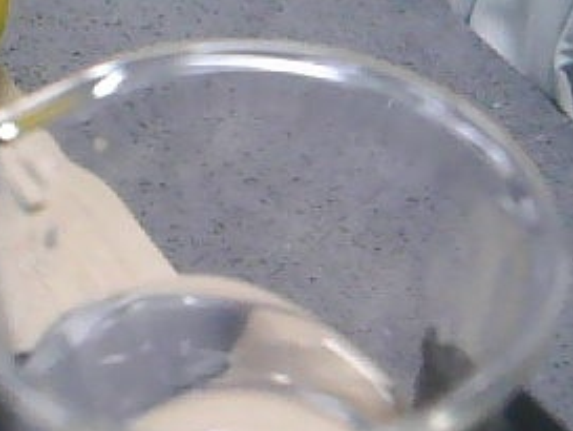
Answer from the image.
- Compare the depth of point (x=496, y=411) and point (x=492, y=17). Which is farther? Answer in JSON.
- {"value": "point (x=492, y=17)"}
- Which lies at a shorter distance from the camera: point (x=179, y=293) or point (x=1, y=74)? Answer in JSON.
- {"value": "point (x=179, y=293)"}
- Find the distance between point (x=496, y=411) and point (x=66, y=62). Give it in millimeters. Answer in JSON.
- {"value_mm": 315}
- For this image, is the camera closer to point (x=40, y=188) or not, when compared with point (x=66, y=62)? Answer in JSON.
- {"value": true}
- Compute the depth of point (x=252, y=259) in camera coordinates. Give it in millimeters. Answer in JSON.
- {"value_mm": 117}
